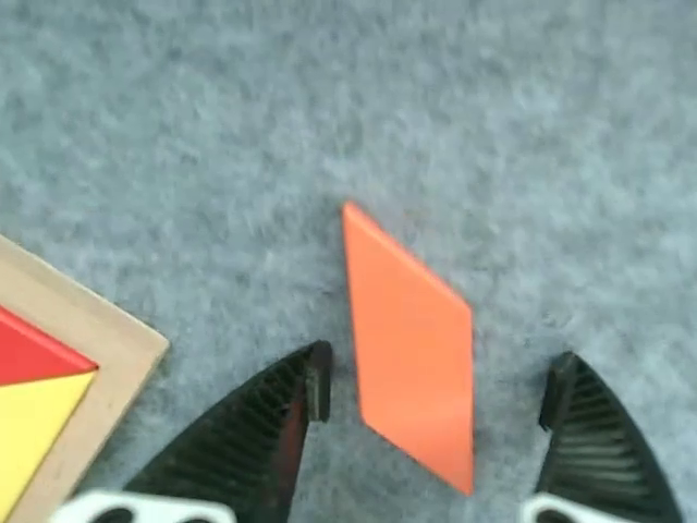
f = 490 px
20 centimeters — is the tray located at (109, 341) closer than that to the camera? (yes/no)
Yes.
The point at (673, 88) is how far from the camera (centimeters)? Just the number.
9.9
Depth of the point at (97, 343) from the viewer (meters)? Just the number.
0.108
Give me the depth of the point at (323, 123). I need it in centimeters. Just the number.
10.2
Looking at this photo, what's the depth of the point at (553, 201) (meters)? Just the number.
0.105
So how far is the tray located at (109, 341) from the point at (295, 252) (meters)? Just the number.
0.045
